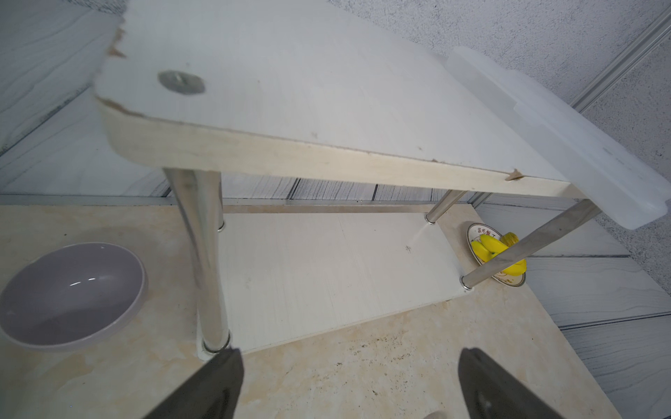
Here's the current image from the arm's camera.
Prompt: Who is nearer to the camera, the lilac bowl at (x=72, y=294) or the point at (x=432, y=22)? Reply in plain English.
Response: Closer: the lilac bowl at (x=72, y=294)

Prompt: Ranking the point at (x=270, y=60) and the point at (x=300, y=382) by distance from the camera, which comes out farther? Reply in plain English.
Response: Looks like the point at (x=300, y=382).

Prompt: Given the point at (x=257, y=100) and the point at (x=531, y=258), return the one closer to the camera. Reply in plain English.
Response: It looks like the point at (x=257, y=100) is nearer.

Prompt: Is the point at (x=372, y=52) at less than 400 millimetres from the camera?
Response: yes

Prompt: i need the depth for the point at (x=108, y=24)
Reply in plain English.
Response: Its depth is about 253 millimetres.

Prompt: What is the Euclidean distance between the lilac bowl at (x=72, y=294) and the point at (x=257, y=100)? Reply in plain English.
Response: They're about 373 millimetres apart.

